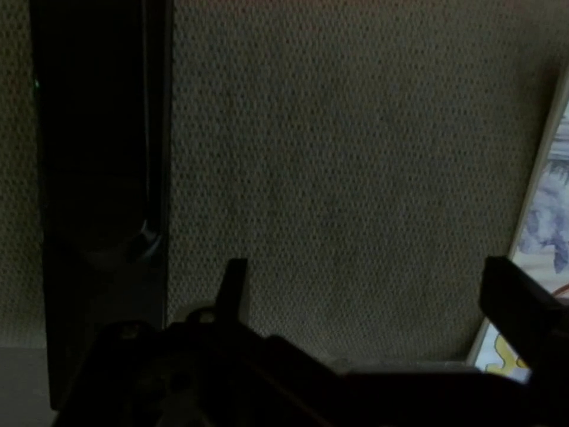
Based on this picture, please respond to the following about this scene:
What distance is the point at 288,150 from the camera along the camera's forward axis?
194 mm

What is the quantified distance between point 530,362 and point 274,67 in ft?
0.469

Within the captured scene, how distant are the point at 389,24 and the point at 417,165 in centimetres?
6.3

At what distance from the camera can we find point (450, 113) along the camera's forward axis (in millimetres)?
199

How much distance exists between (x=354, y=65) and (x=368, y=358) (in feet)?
0.525

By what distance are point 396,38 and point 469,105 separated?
0.151 ft

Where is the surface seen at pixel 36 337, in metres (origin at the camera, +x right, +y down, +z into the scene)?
(-0.123, 0.062, 0.216)

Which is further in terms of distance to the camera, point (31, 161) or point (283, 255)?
point (283, 255)

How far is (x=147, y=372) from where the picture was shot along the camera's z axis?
0.331ft

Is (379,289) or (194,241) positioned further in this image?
(379,289)

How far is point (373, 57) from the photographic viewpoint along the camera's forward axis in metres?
0.188

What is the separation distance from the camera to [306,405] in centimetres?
7.9

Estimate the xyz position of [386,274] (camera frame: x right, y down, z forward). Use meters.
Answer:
(0.052, 0.031, 0.221)

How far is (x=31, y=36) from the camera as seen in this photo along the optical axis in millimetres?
152

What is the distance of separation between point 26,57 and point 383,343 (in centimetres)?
21.8

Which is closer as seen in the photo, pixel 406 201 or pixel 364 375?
pixel 364 375

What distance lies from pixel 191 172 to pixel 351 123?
7.4cm

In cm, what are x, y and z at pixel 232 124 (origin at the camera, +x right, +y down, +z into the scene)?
(-2.2, -3.8, 18.8)

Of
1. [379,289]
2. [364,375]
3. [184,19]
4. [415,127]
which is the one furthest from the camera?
[379,289]

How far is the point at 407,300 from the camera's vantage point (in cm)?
22.9

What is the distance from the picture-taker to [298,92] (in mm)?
188

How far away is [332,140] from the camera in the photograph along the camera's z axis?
196 mm

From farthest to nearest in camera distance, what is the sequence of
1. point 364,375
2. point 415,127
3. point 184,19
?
point 415,127 > point 184,19 > point 364,375
